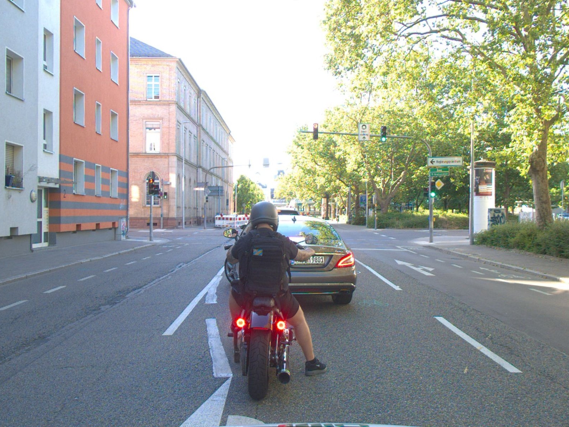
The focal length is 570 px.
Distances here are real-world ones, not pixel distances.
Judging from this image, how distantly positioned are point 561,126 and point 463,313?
628 inches

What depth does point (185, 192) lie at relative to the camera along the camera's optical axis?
5382 cm

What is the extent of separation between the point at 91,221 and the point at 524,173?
62.3 ft

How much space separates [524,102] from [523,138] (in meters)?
1.67

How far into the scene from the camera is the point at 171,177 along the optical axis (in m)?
48.2

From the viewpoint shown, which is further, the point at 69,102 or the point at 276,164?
the point at 276,164

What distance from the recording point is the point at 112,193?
2952 cm

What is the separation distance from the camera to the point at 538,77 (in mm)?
17626

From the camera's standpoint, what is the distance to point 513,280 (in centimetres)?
1361

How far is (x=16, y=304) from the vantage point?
9.93 m

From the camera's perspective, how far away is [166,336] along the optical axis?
7.14 m

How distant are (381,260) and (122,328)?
1209cm

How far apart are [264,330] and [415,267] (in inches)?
501

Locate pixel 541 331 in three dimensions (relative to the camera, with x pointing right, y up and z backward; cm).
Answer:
(343, -150, -764)

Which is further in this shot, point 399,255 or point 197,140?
point 197,140

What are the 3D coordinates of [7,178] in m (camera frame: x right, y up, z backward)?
(-8.45, 1.02, -17.64)

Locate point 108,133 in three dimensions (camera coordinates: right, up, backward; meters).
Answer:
(-8.51, 3.71, -27.94)

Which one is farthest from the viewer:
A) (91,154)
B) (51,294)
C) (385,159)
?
(385,159)

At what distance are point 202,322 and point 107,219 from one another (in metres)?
21.0

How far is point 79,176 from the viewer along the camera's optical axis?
24598 millimetres

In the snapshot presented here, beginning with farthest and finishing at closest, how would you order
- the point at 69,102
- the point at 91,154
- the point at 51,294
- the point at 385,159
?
1. the point at 385,159
2. the point at 91,154
3. the point at 69,102
4. the point at 51,294

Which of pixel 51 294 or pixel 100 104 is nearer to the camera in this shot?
pixel 51 294

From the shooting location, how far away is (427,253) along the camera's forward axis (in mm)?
22251
